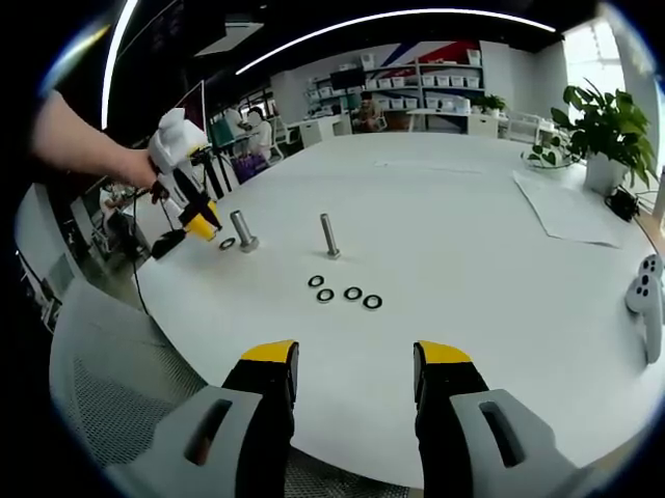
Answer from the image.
How far away does the point at (245, 100) sit from the point where this was shot? Report lengths in centimeters. Return JSON. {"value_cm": 425.0}
how far past the point at (321, 402) is the point at (439, 185), depth-wise
Report lengths in centimeters. Return JSON. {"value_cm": 26.9}
How far does the point at (436, 135) sit from the point at (245, 100)? Report lengths in centimeters. Return JSON. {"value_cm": 561.2}
